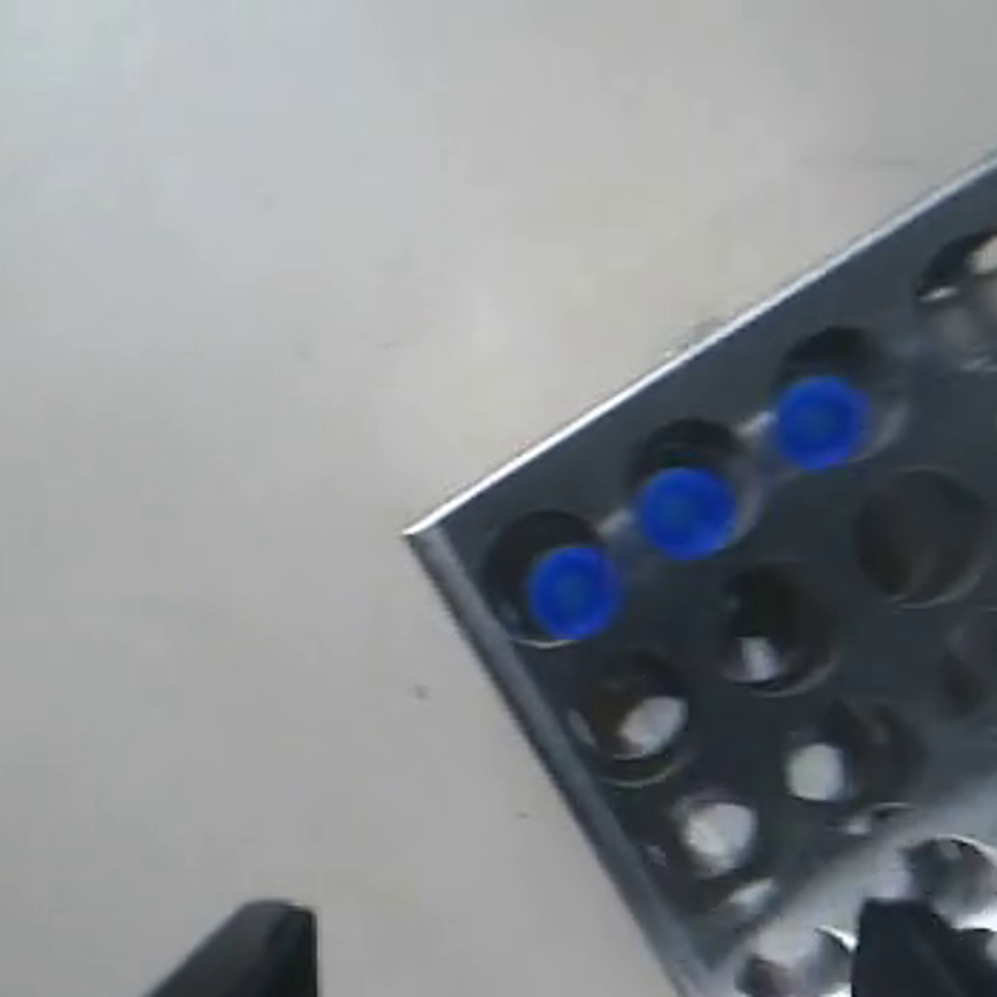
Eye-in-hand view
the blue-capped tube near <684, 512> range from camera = 18.4 cm
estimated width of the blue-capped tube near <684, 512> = 1.4 cm
